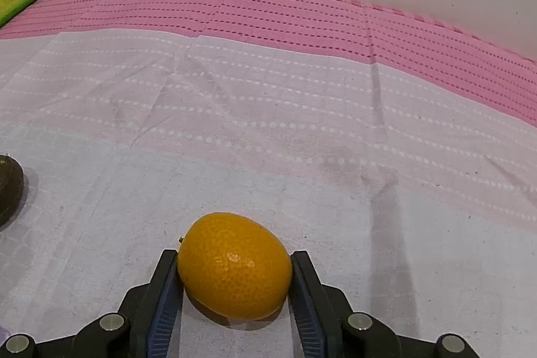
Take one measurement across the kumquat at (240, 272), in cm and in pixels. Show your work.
Actual size ≈ 4.0 cm
Opposite edges: (178, 247), (288, 292)
Size in the image = √((288 − 178)² + (292 − 247)²) = 119 px
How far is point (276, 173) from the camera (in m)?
0.157
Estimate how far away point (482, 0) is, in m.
0.254
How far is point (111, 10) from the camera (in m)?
0.303
